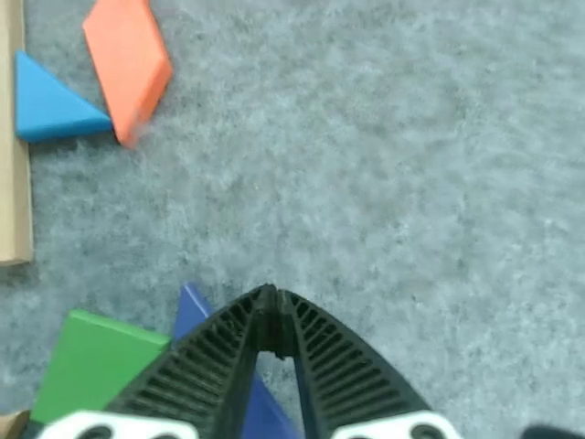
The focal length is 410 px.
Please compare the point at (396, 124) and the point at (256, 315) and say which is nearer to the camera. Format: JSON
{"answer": "point at (256, 315)"}

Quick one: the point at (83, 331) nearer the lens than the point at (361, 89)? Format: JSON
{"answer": true}

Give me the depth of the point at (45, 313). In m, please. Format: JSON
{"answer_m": 0.14}

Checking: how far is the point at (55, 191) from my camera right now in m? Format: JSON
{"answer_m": 0.15}

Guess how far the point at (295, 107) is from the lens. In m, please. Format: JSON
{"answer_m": 0.15}

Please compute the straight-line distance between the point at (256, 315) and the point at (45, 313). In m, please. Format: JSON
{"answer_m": 0.08}

